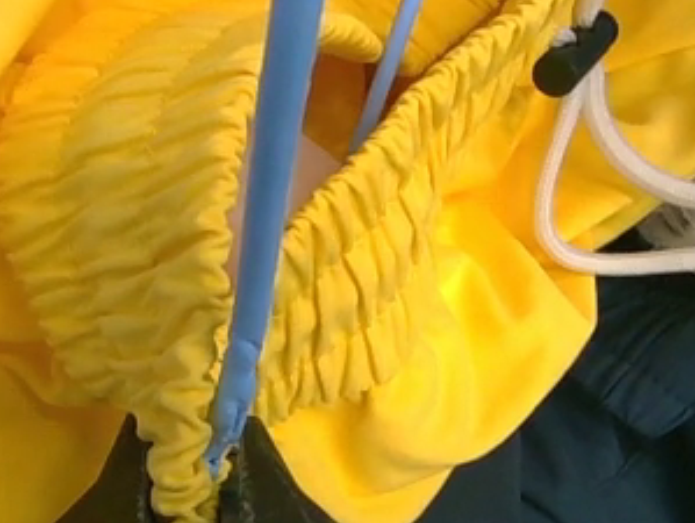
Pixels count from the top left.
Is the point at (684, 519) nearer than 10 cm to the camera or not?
no
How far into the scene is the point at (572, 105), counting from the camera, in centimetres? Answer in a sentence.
The z-distance from the camera to the point at (572, 105) is 19.4 cm.
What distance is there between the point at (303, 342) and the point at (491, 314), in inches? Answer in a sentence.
Measured point to point, the point at (303, 342) and the point at (491, 314) are 2.3 in apart.
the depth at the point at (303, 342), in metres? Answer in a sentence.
The estimated depth of the point at (303, 342) from the camera is 0.140 m.
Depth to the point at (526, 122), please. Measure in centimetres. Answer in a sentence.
Seen from the camera, the point at (526, 122) lies at a depth of 19.7 cm.
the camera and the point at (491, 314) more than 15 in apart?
no
